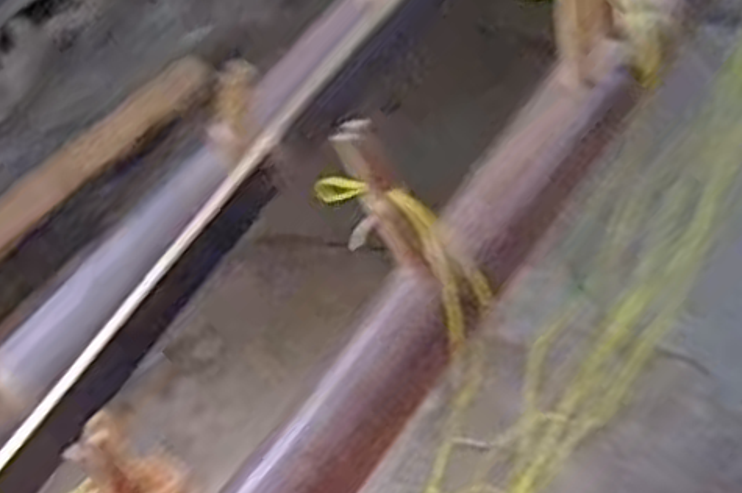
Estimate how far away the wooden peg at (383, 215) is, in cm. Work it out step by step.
Edges: (346, 122), (419, 272)
True size ≈ 7.8 cm
Size in the image = √((419 - 346)² + (272 - 122)²) = 167 px
Focal length ≈ 1040 px
Depth = focal length · true size / size in the image = 1040 · 7.8 / 167 = 48.6 cm
